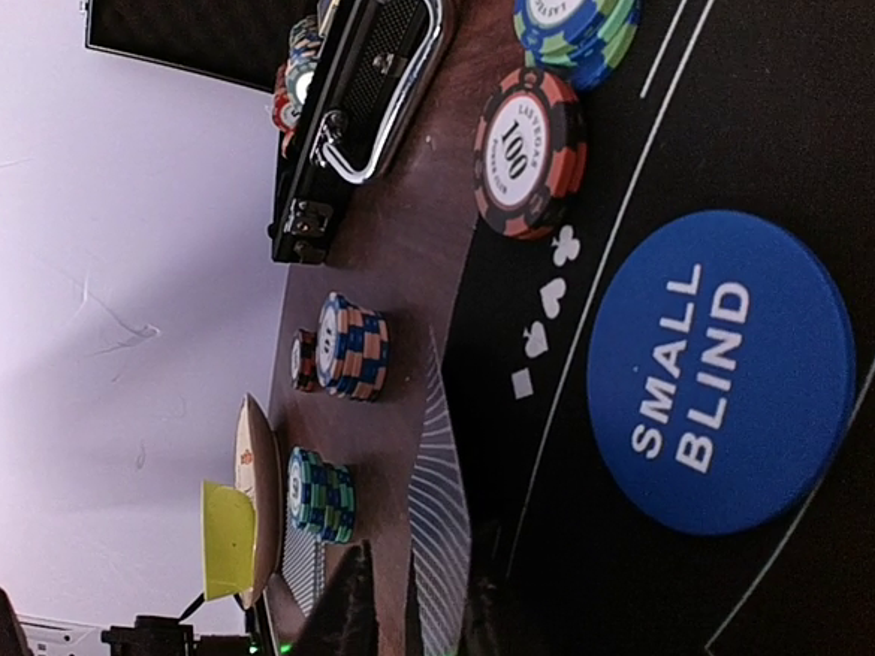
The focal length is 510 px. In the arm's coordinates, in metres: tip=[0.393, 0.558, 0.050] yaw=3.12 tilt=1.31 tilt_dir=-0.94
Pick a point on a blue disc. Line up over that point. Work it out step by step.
Blue disc: pixel (721, 362)
Spot straight below the gripper: (461, 563)
Gap right in the picture ≈ 0.060 m
Gap up in the picture ≈ 0.026 m
Picture right, in the arm's axes = (cos(yaw), sin(yaw)) = (cos(3.12), sin(3.12)) = (-1.000, 0.022)
Picture up, in the arm's axes = (-sin(yaw), cos(yaw)) = (-0.022, -1.000)
Move = gap right × picture right + gap up × picture up = 0.060 × (-1.000, 0.022) + 0.026 × (-0.022, -1.000) = (-0.061, -0.025) m
New position = tip + move = (0.393, 0.558) + (-0.061, -0.025) = (0.332, 0.533) m
Distance to move = √((-0.061)² + (-0.025)²) = 0.066 m
Lined up to begin with (within 0.02 m)? 0.066 ≥ 0.02, so no
